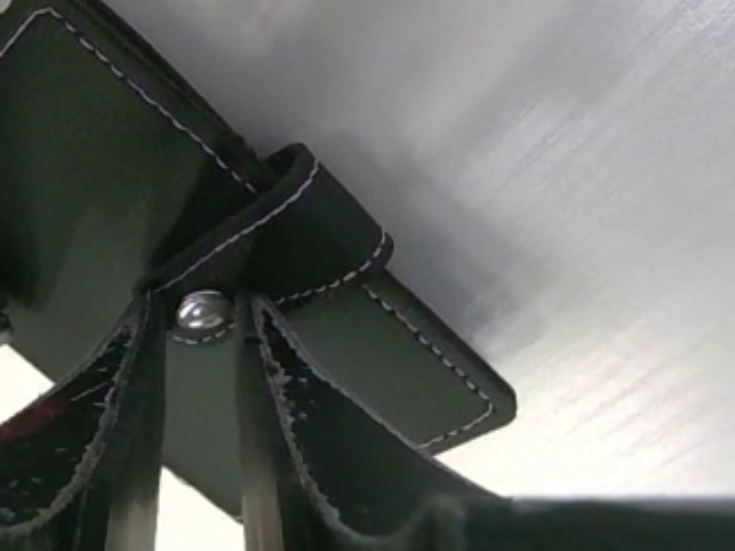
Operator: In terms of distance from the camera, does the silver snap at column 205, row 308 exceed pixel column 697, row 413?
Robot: Nope.
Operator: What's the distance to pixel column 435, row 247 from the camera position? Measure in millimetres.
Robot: The depth is 152 mm.
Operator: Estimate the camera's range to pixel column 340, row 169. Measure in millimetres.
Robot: That's 143 mm.
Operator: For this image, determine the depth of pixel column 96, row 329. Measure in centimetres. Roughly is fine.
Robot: 16 cm or so.
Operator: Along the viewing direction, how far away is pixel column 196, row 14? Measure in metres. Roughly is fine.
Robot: Its depth is about 0.13 m.
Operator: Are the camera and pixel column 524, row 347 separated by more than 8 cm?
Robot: Yep.
